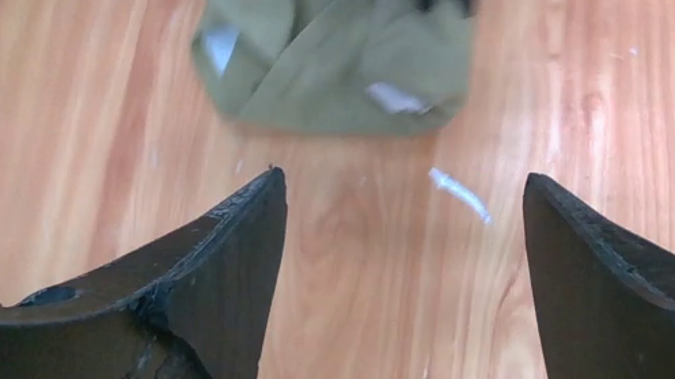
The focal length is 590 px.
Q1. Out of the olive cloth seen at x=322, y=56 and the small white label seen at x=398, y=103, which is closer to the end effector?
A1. the small white label

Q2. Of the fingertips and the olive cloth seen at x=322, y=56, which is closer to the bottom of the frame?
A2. the fingertips

